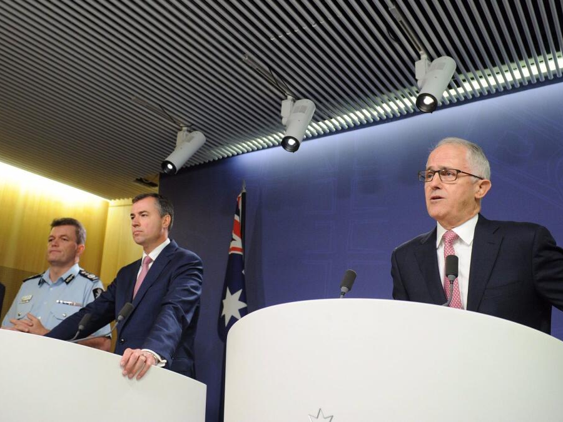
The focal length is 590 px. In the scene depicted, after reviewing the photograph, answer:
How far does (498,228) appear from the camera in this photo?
2.12 m

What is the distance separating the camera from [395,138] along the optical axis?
4.78 meters

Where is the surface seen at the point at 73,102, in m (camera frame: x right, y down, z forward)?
(-1.66, -0.87, 4.64)

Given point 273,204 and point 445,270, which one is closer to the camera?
point 445,270

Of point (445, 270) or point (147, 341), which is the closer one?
point (445, 270)

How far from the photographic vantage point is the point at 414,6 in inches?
135

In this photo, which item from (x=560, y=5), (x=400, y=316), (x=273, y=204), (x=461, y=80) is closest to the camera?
(x=400, y=316)

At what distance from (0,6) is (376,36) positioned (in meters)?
2.34

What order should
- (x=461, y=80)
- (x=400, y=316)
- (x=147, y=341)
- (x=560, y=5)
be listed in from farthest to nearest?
(x=461, y=80), (x=560, y=5), (x=147, y=341), (x=400, y=316)

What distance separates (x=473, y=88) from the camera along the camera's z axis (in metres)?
4.30

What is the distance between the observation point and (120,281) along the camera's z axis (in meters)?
3.17

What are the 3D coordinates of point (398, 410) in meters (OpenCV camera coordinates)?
(0.21, 0.36, 1.08)

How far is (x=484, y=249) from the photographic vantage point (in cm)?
207

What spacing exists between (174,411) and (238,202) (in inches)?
130

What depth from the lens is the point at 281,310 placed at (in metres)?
1.24

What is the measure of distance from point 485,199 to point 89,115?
125 inches

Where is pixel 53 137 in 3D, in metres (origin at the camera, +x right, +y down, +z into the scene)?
(-2.09, -0.68, 5.30)

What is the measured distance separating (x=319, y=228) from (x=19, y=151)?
309 centimetres

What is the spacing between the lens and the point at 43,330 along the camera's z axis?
2745 millimetres

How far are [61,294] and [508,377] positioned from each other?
10.3ft

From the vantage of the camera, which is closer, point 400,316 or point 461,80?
point 400,316

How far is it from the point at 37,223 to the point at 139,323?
420 cm

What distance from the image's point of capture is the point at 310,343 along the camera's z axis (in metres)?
1.18
